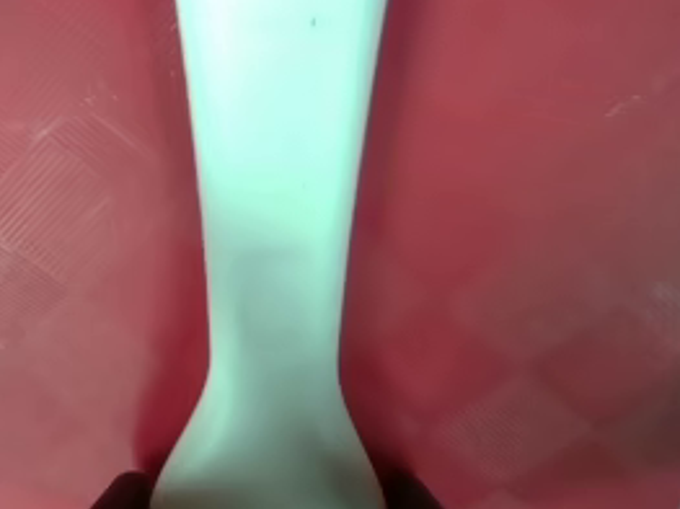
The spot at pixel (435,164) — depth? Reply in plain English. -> The depth of the spot at pixel (435,164) is 0.072 m.
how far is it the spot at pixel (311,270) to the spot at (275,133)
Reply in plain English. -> The estimated distance from the spot at (275,133) to the spot at pixel (311,270) is 0.014 m.
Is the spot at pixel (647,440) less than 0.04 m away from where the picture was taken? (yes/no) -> no
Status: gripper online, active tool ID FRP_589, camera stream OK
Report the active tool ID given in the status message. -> FRP_589
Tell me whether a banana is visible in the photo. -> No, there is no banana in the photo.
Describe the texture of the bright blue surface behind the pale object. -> The surface is red rather than blue, and it has a faint diamond pattern of fine lines.
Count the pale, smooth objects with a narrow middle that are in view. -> Just one.
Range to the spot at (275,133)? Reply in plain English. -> From the lens, the spot at (275,133) is about 0.068 m away.
